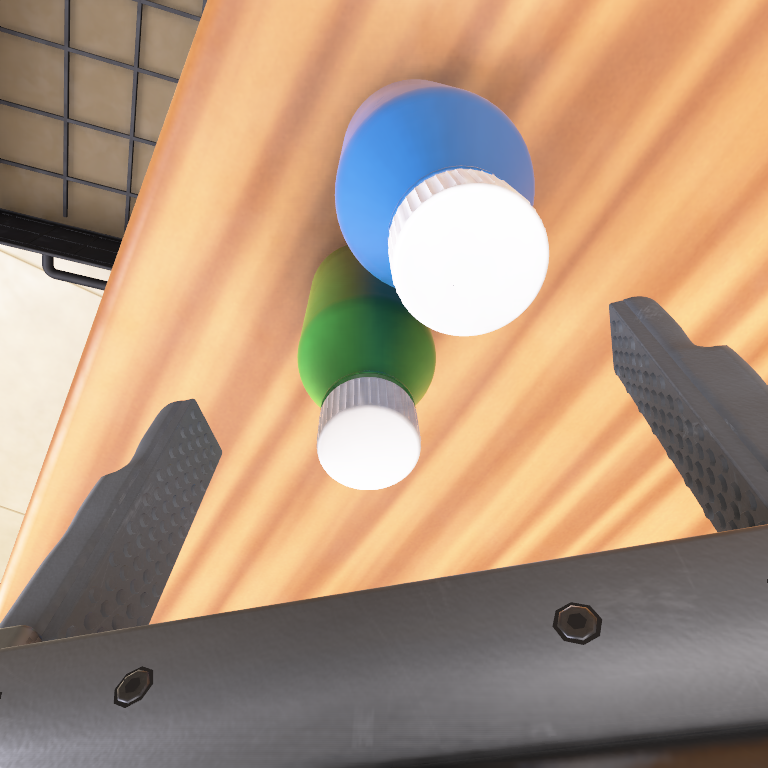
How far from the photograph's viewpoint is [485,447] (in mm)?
301

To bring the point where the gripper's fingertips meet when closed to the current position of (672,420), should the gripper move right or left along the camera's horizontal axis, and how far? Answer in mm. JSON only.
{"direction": "right", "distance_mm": 52}

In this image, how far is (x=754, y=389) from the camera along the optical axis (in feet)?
0.327

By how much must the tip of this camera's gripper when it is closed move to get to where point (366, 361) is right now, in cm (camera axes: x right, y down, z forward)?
(-0.9, -0.7, 1.5)

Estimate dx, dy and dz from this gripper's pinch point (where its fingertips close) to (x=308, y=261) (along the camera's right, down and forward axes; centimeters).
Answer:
(-3.7, -5.3, 9.4)

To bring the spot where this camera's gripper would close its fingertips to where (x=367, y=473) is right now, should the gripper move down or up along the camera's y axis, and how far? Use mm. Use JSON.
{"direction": "down", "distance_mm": 24}

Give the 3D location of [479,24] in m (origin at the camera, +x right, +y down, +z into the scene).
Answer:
(0.035, -0.131, 0.208)

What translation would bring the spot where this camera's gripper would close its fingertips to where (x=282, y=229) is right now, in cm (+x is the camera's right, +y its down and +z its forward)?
(-4.7, -6.5, 8.7)

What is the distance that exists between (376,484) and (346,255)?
0.107m

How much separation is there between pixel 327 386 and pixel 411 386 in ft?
0.085

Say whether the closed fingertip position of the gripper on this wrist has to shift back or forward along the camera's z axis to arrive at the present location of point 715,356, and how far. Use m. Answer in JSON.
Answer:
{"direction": "back", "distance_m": 0.045}

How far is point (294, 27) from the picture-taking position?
0.206m

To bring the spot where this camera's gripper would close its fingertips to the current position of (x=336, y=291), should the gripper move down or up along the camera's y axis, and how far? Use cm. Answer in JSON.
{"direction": "up", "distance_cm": 3.1}

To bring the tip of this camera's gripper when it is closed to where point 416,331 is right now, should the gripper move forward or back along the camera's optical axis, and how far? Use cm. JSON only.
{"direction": "forward", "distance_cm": 3.0}

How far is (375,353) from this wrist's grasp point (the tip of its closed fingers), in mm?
20

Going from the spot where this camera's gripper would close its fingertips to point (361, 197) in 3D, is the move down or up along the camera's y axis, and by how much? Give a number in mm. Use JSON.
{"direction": "up", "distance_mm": 47}

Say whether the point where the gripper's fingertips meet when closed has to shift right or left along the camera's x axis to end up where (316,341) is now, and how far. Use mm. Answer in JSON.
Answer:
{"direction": "left", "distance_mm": 25}

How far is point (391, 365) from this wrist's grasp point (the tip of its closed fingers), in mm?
18

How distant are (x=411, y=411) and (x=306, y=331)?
0.176ft

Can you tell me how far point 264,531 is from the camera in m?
0.324
